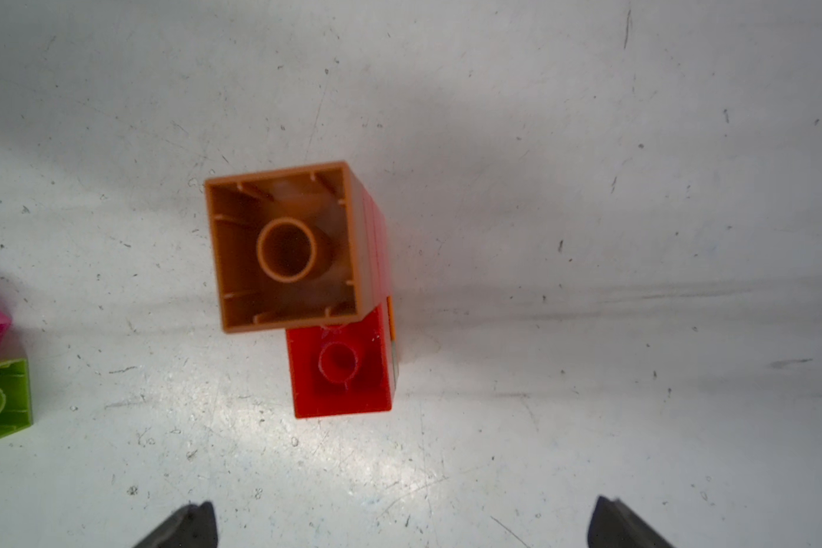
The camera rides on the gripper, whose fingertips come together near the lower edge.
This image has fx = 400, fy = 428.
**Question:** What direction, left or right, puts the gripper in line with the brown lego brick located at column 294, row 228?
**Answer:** Left, as far as I can tell.

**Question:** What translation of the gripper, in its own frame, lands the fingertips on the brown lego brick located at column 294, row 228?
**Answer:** The gripper should go 30 mm left, 56 mm up and 42 mm forward.

